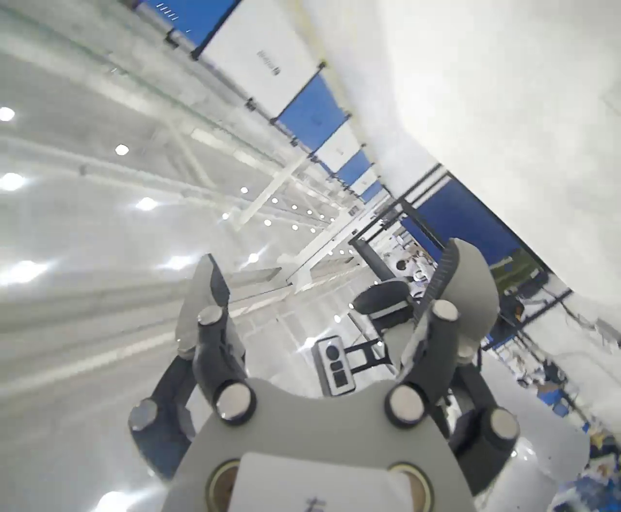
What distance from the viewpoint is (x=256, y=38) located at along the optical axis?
249.4cm

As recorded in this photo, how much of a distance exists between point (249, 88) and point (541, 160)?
3.490 m

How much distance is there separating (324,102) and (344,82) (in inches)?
30.59

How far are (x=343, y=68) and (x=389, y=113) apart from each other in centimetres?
83.1

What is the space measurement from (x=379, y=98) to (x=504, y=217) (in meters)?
2.835

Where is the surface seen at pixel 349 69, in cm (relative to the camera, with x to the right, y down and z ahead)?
(40.6, -215.3, 271.6)

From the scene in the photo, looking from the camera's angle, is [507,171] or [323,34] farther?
[323,34]

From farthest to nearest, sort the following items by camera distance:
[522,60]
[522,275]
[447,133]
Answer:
1. [522,275]
2. [447,133]
3. [522,60]

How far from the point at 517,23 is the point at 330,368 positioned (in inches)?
15.09

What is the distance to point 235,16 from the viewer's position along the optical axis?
2178mm

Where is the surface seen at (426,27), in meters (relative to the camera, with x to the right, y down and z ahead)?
(0.135, -0.271, 0.268)

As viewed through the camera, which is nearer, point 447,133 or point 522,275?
point 447,133

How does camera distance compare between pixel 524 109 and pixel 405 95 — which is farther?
pixel 405 95

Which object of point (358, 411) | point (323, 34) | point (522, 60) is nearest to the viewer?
point (358, 411)

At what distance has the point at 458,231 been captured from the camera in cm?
157.1

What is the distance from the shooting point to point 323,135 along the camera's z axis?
470.9 centimetres

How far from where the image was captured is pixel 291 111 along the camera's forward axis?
371.4 cm

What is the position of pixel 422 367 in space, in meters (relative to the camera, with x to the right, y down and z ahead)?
(0.033, 0.038, 0.071)

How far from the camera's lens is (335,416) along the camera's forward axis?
0.058 meters

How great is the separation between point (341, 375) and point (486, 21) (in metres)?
0.395

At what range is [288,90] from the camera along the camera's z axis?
3.370 m

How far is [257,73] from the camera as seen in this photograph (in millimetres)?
2829

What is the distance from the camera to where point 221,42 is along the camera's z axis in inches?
90.52
